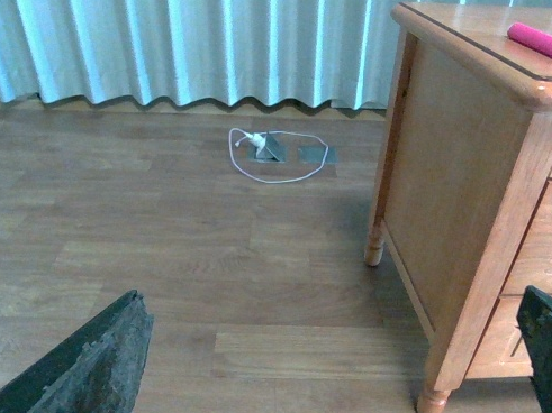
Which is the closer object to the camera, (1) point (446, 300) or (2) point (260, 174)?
(1) point (446, 300)

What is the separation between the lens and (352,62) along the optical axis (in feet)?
5.575

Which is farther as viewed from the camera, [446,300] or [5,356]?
[5,356]

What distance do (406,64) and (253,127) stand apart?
994mm

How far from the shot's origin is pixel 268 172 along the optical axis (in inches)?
53.36

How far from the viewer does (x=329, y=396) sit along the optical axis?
2.273 feet

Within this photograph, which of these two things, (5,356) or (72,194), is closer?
(5,356)

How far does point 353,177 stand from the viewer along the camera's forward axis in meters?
1.350

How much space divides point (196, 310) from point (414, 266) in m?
0.411

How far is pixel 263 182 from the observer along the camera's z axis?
4.257 ft

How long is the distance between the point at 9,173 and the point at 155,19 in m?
0.705

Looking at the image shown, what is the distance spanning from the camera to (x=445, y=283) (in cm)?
58.0

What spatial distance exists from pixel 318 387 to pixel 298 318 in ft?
0.514

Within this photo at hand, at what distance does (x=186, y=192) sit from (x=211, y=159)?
0.213m

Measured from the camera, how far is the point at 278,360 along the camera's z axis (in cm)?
75.2

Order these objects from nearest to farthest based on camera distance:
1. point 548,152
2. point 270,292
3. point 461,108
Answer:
1. point 548,152
2. point 461,108
3. point 270,292

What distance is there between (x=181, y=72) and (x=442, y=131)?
4.142ft

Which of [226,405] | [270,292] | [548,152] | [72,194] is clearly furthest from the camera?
[72,194]

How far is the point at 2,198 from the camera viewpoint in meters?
1.192

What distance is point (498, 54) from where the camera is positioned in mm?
426

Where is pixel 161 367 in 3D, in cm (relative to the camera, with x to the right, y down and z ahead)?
(-19.0, 26.7, 73.6)

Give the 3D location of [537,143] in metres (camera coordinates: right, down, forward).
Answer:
(0.232, -0.056, 0.392)

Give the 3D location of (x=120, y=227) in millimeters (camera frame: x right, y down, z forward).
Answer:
(-372, 50, 1081)
